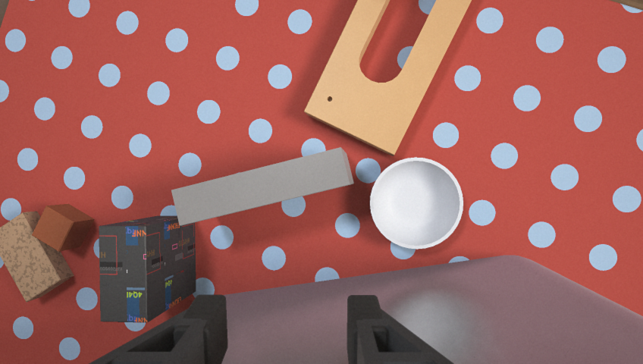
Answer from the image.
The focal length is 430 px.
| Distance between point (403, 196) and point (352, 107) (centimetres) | 9.8 |
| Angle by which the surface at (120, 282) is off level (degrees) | 0 |
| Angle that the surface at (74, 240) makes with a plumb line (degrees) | 0 |
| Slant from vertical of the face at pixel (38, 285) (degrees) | 90 |
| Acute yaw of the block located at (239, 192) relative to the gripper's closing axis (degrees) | 14 |
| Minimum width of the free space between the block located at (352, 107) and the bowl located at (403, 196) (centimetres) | 0.7 |
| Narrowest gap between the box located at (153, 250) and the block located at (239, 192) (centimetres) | 2.1 |
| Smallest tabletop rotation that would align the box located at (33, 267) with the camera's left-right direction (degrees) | 58 |
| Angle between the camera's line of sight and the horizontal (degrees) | 83 |
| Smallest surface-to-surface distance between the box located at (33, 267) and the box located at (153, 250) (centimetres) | 9.4 |
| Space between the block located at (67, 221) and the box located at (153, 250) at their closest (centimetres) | 7.0 |
